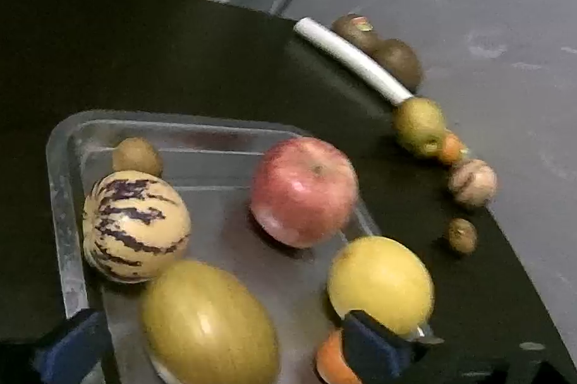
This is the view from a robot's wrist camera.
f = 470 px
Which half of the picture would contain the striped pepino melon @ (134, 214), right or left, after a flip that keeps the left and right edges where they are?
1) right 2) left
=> 2
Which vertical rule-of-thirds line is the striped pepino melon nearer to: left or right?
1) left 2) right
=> 1
